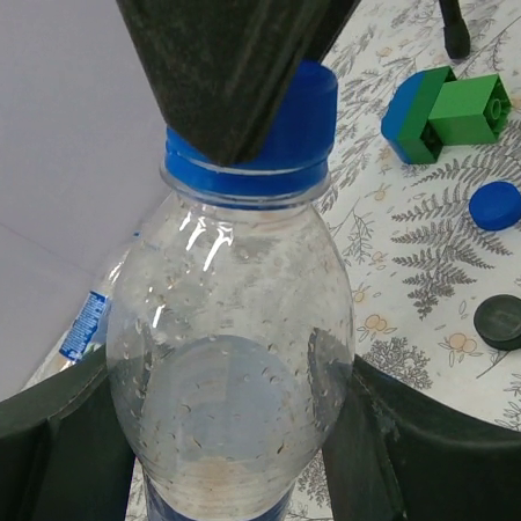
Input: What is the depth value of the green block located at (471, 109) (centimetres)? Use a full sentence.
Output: In this image, the depth of the green block located at (471, 109) is roughly 29.9 cm.
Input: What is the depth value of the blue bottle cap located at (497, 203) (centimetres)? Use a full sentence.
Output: In this image, the depth of the blue bottle cap located at (497, 203) is roughly 28.1 cm.
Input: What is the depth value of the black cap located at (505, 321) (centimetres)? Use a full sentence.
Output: In this image, the depth of the black cap located at (505, 321) is roughly 24.8 cm.
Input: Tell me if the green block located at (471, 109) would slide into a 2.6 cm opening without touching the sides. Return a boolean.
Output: False
